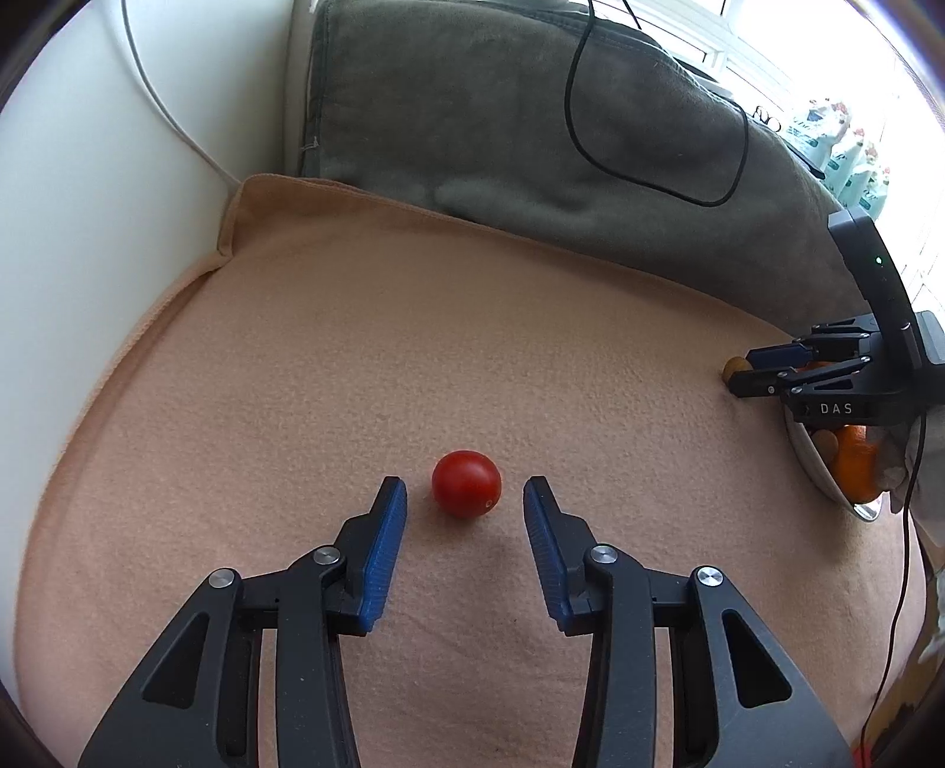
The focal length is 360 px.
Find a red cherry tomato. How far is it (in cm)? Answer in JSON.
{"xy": [467, 492], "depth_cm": 11.6}
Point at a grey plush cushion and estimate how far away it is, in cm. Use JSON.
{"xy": [532, 119], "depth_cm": 19.3}
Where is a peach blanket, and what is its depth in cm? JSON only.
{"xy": [355, 367], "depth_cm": 16.3}
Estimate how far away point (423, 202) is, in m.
0.252
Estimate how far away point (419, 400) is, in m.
0.159
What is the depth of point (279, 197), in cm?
20.0
